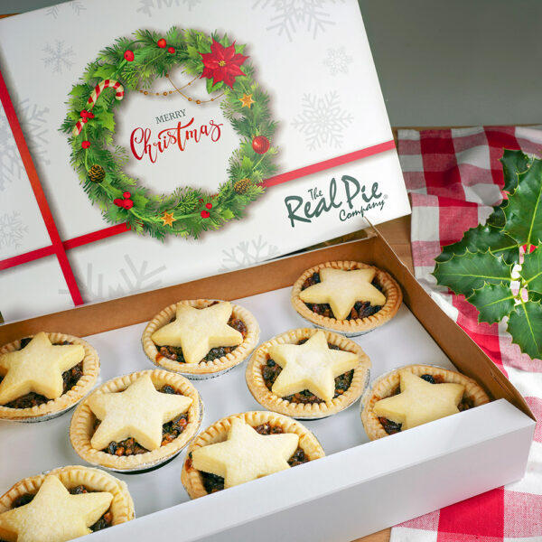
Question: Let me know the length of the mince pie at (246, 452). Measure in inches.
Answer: about 2.8 in

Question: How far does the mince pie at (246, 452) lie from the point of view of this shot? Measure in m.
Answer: about 0.487 m

